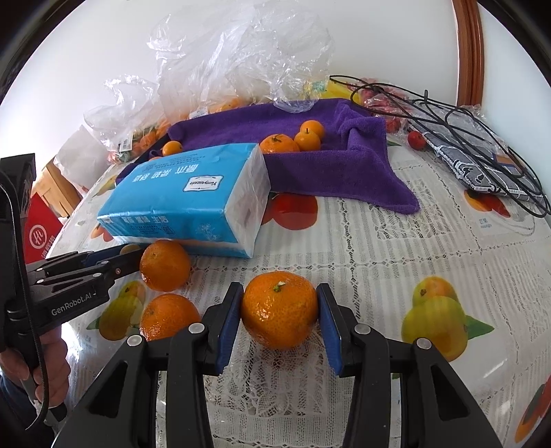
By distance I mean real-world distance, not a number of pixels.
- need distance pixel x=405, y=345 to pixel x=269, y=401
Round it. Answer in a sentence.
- Between pixel x=405, y=345 and pixel x=269, y=401, the distance is 8cm.
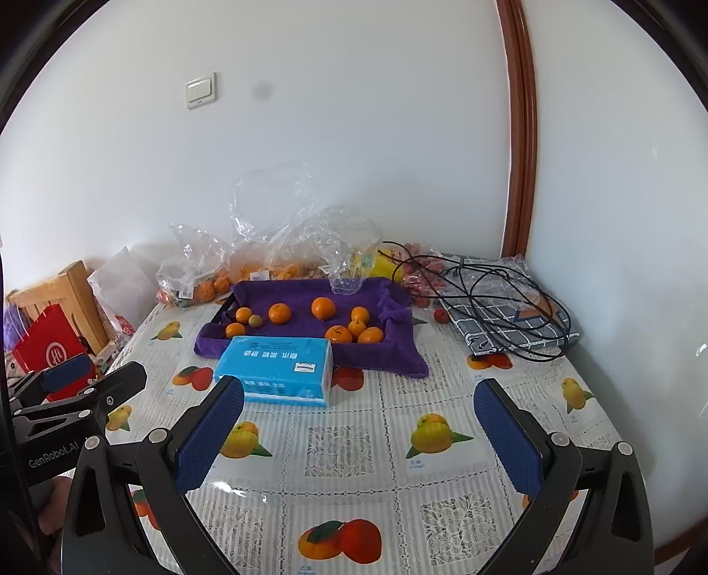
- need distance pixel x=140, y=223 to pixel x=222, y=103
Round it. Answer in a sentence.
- Between pixel x=140, y=223 and pixel x=222, y=103, the distance is 43cm.
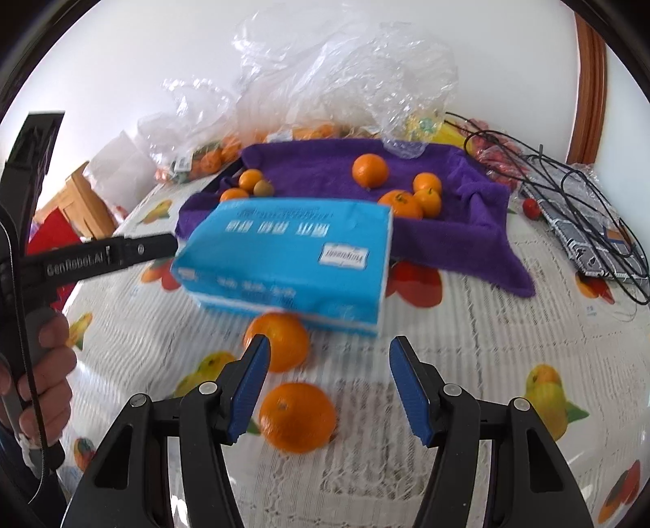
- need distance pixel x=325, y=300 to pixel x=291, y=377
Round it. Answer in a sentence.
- Between pixel x=325, y=300 and pixel x=291, y=377, the distance is 6cm.
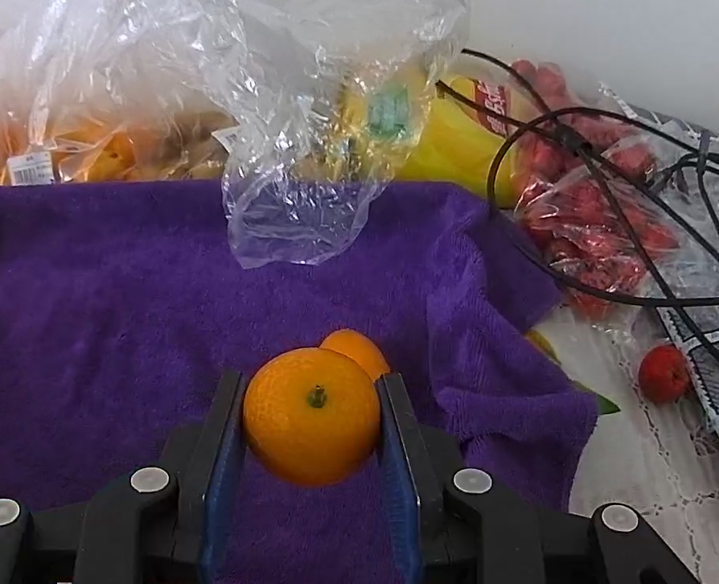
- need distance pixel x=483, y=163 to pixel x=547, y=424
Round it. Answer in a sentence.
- Between pixel x=483, y=163 and pixel x=547, y=424, the distance is 16cm.
